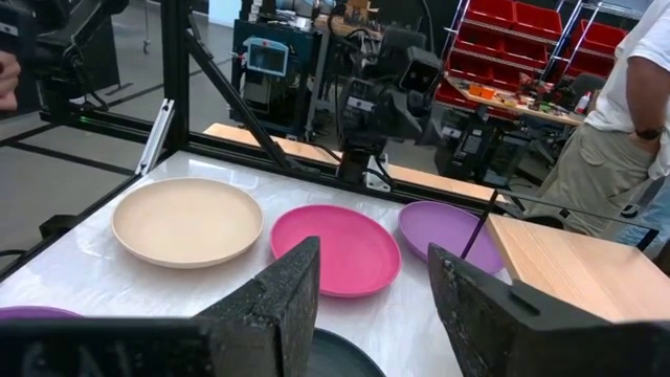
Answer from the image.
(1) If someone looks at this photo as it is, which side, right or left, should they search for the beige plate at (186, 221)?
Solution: Left
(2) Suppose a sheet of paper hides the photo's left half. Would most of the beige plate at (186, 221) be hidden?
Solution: Yes
